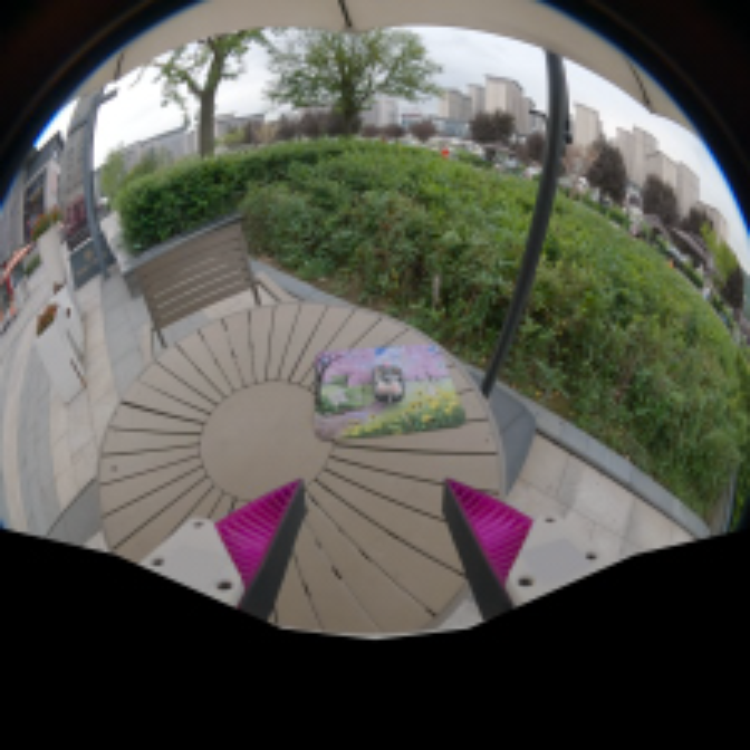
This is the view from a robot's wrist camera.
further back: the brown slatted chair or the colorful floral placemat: The brown slatted chair
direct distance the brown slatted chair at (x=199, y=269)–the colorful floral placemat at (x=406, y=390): 1004 mm
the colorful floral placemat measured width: 262 mm
